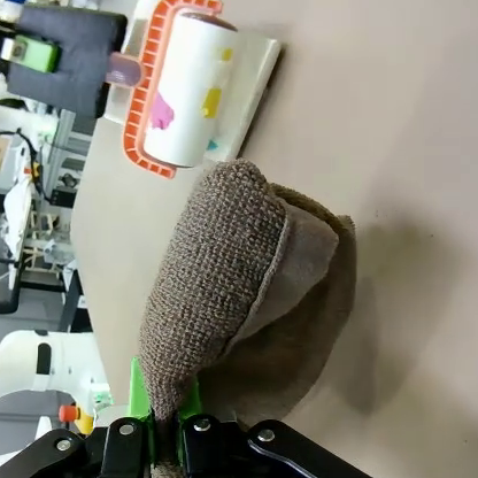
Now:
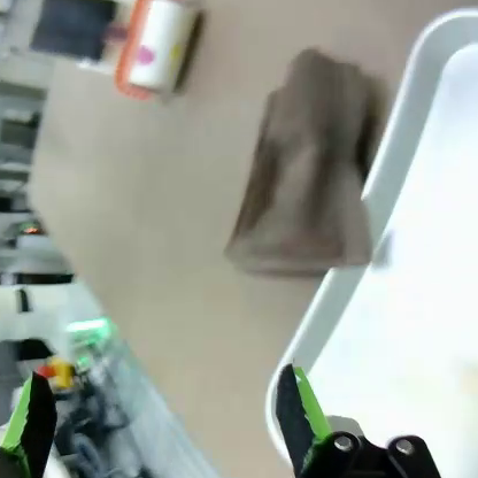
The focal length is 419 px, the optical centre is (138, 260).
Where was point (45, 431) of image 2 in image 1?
on the gripper
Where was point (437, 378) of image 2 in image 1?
out of view
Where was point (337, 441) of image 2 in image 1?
on the gripper
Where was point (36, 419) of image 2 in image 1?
on the gripper
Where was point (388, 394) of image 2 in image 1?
out of view
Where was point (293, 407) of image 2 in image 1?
on the gripper
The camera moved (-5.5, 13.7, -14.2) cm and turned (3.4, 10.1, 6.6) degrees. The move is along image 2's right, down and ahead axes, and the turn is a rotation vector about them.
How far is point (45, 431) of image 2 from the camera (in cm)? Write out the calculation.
Same point in image 1: it moves with the camera, so can't triangulate
Depth by eye ≈ 12.6 cm
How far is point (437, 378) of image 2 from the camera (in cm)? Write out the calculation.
Same point in image 1: out of view, so can't triangulate
Depth by eye ≈ 20.6 cm
